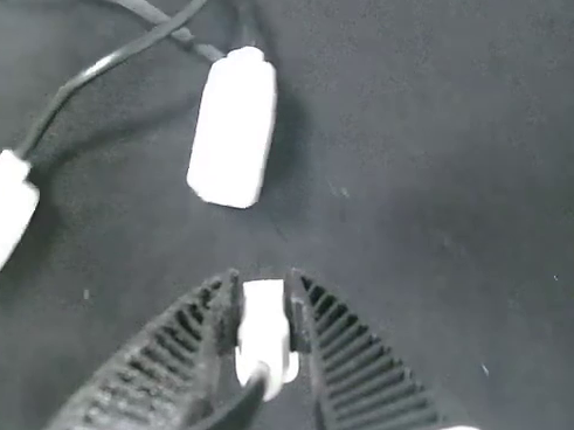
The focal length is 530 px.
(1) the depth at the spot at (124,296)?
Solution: The spot at (124,296) appears at a camera distance of 20.8 centimetres.
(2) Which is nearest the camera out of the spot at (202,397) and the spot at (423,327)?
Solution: Of the spot at (202,397) and the spot at (423,327), the one in front from the camera's view is the spot at (202,397).
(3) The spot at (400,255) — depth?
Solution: From the viewpoint of this photo, the spot at (400,255) is 19.7 centimetres away.
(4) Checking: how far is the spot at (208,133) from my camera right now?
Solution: Seen from the camera, the spot at (208,133) lies at a depth of 19.2 centimetres.
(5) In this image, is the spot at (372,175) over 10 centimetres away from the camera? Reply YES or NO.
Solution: YES
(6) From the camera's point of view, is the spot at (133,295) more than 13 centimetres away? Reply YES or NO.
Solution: YES
